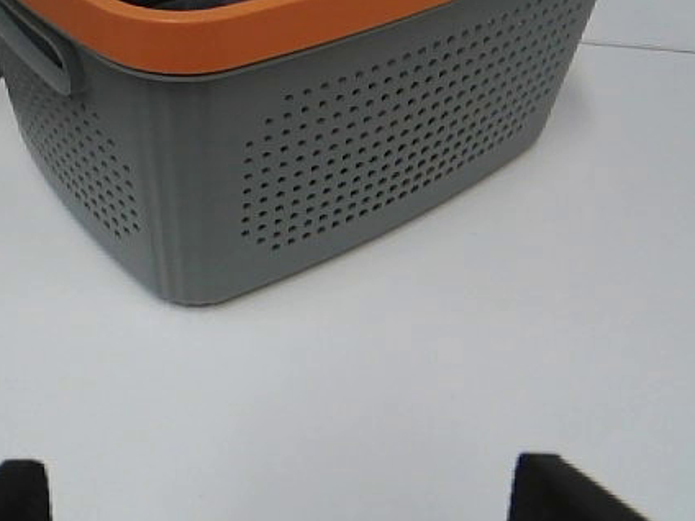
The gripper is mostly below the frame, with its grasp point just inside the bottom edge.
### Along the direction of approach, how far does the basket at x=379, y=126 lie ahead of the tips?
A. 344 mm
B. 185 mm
A

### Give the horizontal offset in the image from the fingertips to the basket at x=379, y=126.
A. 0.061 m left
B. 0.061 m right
B

